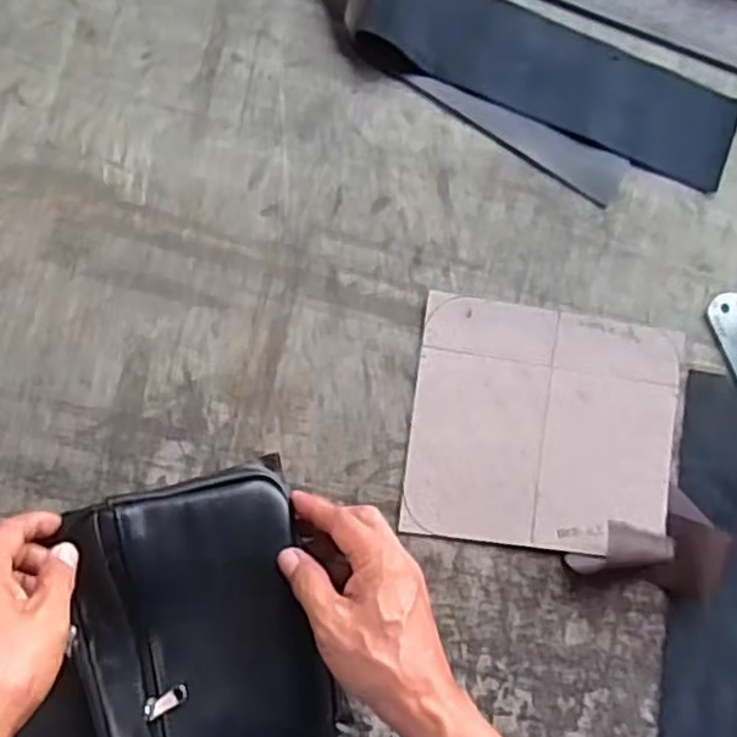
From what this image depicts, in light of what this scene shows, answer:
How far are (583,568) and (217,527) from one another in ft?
0.81

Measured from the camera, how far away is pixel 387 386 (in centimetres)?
53.8

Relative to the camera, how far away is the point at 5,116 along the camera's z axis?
19.94 inches

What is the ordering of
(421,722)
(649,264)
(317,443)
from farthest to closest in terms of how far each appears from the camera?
(649,264) → (317,443) → (421,722)

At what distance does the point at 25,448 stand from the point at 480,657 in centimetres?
33.1

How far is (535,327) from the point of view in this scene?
56.3 centimetres

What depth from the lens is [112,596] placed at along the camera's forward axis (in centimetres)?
46.3

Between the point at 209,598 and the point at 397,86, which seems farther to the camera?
the point at 397,86

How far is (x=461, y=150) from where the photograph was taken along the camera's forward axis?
56.9cm

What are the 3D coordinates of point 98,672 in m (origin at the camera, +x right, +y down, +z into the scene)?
(-0.167, 0.188, 0.465)

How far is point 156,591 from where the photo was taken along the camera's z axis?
0.47 m

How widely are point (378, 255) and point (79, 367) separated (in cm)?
21.0

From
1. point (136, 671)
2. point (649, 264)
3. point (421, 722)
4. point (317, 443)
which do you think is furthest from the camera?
point (649, 264)

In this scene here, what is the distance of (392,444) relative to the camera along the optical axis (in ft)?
1.75

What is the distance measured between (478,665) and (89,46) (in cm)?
48.2

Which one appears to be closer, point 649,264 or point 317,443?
point 317,443

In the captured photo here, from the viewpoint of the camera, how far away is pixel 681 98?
1.969ft

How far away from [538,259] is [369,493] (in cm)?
20.3

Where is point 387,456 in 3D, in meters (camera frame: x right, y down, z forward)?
(0.012, 0.060, 0.533)

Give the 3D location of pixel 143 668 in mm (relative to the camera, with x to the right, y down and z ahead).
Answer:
(-140, 186, 469)

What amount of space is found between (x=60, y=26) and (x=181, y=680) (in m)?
0.42

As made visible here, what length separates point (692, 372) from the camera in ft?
1.93

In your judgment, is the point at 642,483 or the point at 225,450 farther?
the point at 642,483
